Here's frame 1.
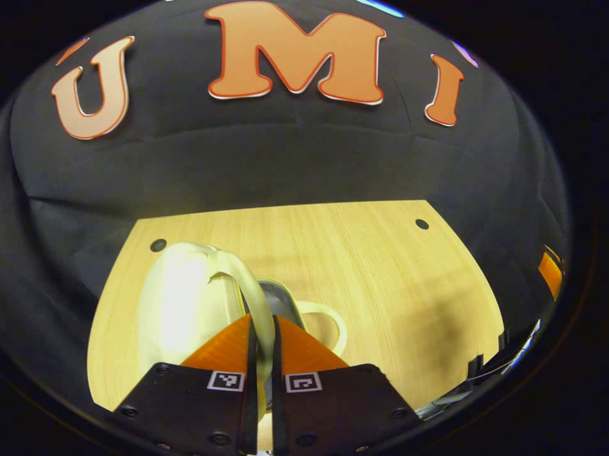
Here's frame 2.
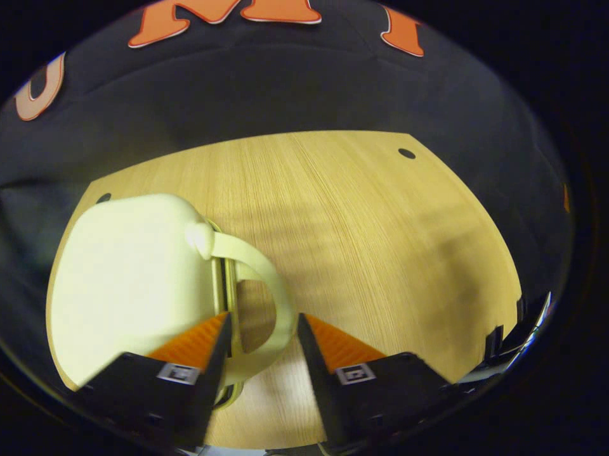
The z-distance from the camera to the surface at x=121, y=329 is 8.9 cm.
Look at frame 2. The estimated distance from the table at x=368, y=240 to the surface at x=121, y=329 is 33.3 cm.
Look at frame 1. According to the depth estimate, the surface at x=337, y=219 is 64.0 cm from the camera.
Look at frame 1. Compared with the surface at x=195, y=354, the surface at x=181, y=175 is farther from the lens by 37.1 cm.
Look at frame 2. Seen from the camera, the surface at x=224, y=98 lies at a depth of 34.5 cm.
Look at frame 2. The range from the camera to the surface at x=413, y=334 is 21.8 cm.
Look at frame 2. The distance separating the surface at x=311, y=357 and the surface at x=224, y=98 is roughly 52.0 cm.
